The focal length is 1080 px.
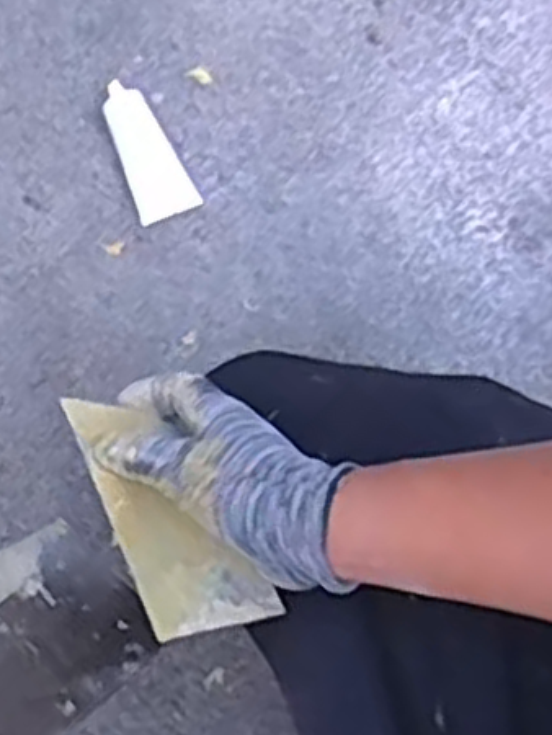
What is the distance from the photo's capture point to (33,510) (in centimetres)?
82.2

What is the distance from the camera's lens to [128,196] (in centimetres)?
90.3

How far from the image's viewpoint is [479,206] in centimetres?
95.1

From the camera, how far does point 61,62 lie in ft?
3.100

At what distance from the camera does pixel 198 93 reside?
95.2 cm

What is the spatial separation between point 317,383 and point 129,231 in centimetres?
27.8

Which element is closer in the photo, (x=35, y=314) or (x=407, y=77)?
(x=35, y=314)

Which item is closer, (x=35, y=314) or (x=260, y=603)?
(x=260, y=603)

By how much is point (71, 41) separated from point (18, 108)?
0.084 metres

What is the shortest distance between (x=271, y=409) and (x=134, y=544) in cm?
16.5

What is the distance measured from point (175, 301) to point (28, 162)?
7.08 inches

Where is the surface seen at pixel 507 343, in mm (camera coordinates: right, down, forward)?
(185, -22, 921)

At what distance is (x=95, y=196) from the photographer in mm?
903

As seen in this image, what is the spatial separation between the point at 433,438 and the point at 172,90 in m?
0.467

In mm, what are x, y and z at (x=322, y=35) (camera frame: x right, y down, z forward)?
(42, -306, 987)

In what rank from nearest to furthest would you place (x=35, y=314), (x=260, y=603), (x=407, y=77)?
(x=260, y=603), (x=35, y=314), (x=407, y=77)

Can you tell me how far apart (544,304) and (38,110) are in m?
0.462

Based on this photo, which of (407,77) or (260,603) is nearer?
(260,603)

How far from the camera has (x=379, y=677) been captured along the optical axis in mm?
554

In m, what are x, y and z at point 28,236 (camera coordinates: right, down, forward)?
(-0.209, -0.111, 0.888)

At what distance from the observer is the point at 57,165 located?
2.988 feet

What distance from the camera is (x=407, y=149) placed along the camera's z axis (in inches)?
37.79

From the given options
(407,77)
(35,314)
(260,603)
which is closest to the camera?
(260,603)
